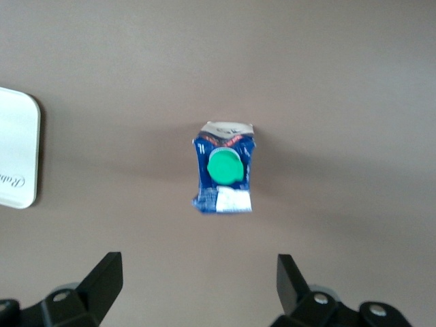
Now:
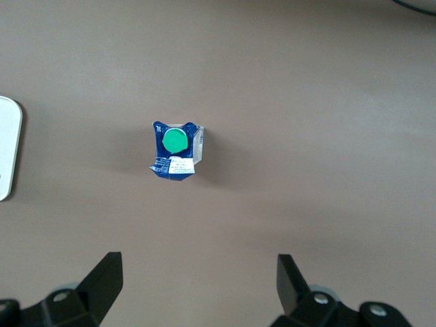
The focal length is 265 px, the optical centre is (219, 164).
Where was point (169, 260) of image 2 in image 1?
[210, 275]
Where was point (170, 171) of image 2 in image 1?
[218, 207]
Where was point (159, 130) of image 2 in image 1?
[203, 151]
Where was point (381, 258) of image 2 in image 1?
out of view
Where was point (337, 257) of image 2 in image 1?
[414, 283]
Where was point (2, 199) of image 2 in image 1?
[29, 205]
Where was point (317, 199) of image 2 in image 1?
[394, 215]
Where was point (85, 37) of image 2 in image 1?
[104, 13]
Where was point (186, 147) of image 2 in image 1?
[241, 177]
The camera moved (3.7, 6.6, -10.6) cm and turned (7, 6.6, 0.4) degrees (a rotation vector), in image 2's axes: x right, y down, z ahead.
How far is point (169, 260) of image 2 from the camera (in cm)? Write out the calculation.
Same point in image 1: (210, 275)
Lens distortion: small
Corrected for the turn = (210, 275) rotated by (-7, -6.6, -0.4) degrees = (179, 317)
Disparity in y = 317 - 260 = 57 px
Pixels from centre = 317 - 164 = 153 px
Depth = (focal length * move down - pixels from centre * move ahead) / disparity = (265 * 6.6 - 153 * (-10.6)) / 57 = (1749 - (-1621.8)) / 57 = 3370.8 / 57 = 59.1 cm
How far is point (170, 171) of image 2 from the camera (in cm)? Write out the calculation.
Same point in image 1: (218, 207)
Lens distortion: small
Corrected for the turn = (218, 207) rotated by (-7, -6.6, -0.4) degrees = (187, 242)
Disparity in y = 242 - 171 = 71 px
Pixels from centre = 242 - 164 = 78 px
Depth = (focal length * move down - pixels from centre * move ahead) / disparity = (265 * 6.6 - 78 * (-10.6)) / 71 = (1749 - (-826.8)) / 71 = 2575.8 / 71 = 36.3 cm
